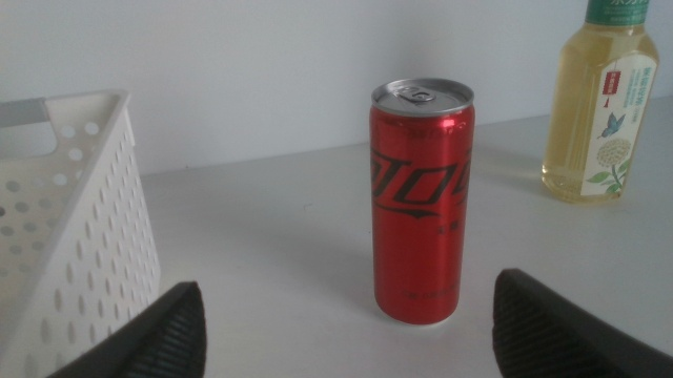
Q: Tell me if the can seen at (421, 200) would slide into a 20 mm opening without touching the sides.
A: No.
